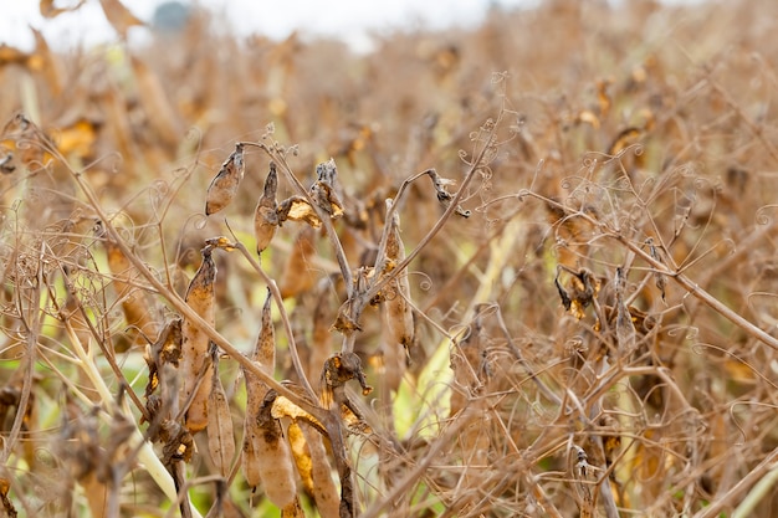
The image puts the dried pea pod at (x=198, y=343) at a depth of 507 mm.
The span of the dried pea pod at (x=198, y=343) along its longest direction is 66 mm.
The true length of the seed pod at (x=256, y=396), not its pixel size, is 67 mm.
